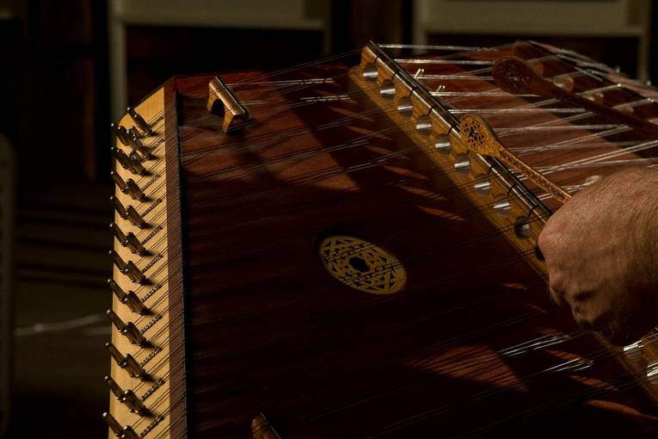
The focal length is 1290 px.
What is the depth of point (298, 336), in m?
1.096
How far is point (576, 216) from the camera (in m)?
1.070
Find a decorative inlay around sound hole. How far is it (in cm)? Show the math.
Location: (362, 264)
Opposite edges: (318, 245), (403, 283)
Span in the image = sqrt((403 - 318)**2 + (283 - 245)**2) = 93 px
Actual span ~ 8.5 cm
Distance from the camera = focal length * actual span / span in the image = 1290 * 8.5 / 93 = 117.9 cm
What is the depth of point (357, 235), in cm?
121.9
